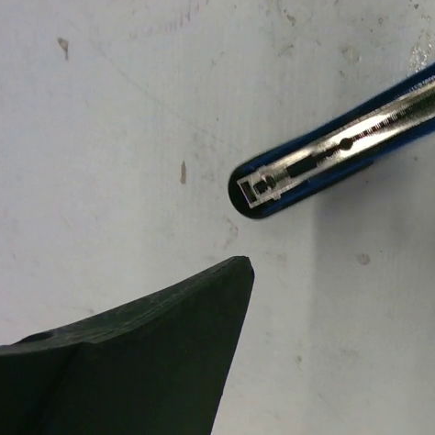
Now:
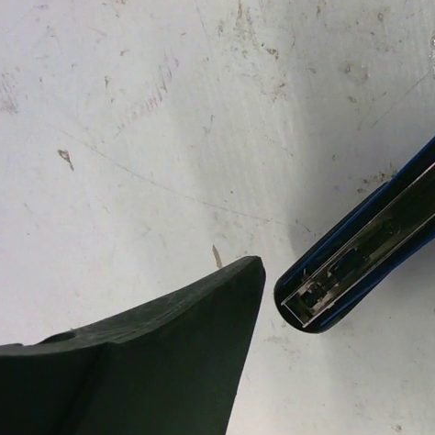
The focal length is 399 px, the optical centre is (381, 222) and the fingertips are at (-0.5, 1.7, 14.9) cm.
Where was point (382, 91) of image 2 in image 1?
[366, 73]
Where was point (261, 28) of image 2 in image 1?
out of view
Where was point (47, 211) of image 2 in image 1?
[20, 91]
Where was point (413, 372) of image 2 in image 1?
[324, 307]
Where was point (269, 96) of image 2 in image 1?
[276, 51]
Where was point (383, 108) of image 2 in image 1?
[363, 87]
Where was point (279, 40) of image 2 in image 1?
[299, 12]
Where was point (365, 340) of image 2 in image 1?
[292, 257]
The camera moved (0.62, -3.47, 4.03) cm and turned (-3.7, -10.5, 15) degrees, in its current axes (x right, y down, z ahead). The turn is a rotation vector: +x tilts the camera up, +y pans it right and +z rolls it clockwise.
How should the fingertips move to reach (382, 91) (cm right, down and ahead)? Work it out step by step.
Same point in image 1: (366, 73)
Lens distortion: small
With the camera's turn undone = (366, 73) rotated by (3.7, 10.5, -15) degrees = (396, 43)
Parallax in y = 43 - 91 = -48 px
Pixels from centre = 43 - 222 = -179 px
Depth = (focal length · move down - pixels from centre · move ahead) / parallax = (399 · (-3.47) - (-179) · 4.03) / (-48) = (-1384.53 - (-721.37)) / (-48) = -663.16 / (-48) = 13.8 cm
Right of the camera = (x - centre x) · depth / focal length = (382 - 381) · 13.8 / 399 = 0.0 cm
Down from the camera = (y - centre y) · depth / focal length = (91 - 222) · 13.8 / 399 = -4.5 cm
Offset = (right, down, depth) - fingertips = (0.0, -4.5, 13.8) - (-0.5, 1.7, 14.9) = (0.5, -6.2, -1.1) cm
Between the fingers? no
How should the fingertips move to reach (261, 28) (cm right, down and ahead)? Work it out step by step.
Same point in image 1: out of view, so can't triangulate
Depth ≈ 14.3 cm
Right of the camera = (x - centre x) · depth / focal length = (261 - 381) · 14.3 / 399 = -4.3 cm
Down from the camera = (y - centre y) · depth / focal length = (28 - 222) · 14.3 / 399 = -7.0 cm
Offset = (right, down, depth) - fingertips = (-4.3, -7.0, 14.3) - (-0.5, 1.7, 14.9) = (-3.8, -8.7, -0.6) cm
Between the fingers? no
